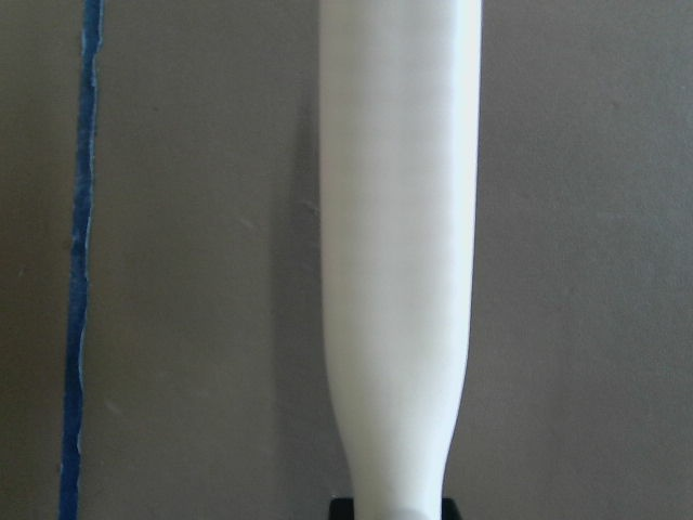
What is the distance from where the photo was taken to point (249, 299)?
0.760 ft

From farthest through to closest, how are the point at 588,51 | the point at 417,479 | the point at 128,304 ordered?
the point at 128,304, the point at 588,51, the point at 417,479

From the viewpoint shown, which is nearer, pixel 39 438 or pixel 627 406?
pixel 627 406

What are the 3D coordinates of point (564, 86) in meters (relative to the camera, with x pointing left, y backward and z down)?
(-0.093, -0.215, -0.074)

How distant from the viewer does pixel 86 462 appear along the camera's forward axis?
0.24 meters

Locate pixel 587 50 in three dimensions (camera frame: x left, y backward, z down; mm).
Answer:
(-102, -214, -89)

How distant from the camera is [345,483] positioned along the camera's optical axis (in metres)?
0.23

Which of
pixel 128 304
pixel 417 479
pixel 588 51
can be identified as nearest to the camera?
pixel 417 479

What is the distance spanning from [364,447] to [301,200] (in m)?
0.14

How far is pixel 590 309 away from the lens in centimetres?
22.0

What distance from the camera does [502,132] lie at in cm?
21.9

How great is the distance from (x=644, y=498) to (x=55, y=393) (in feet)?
0.91

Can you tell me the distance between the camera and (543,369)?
0.22 meters

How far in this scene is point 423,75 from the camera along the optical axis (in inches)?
4.22

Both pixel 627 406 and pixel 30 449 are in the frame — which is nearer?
pixel 627 406

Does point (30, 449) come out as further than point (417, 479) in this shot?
Yes

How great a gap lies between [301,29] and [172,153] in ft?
0.26

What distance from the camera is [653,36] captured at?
0.21m

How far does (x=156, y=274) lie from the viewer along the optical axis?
9.23 inches

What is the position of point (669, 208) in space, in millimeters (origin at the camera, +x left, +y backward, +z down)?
(-138, -215, -21)

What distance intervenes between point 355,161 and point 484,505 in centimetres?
18.9

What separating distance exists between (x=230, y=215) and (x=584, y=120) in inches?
6.36

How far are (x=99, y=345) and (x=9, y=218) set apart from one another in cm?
7.4
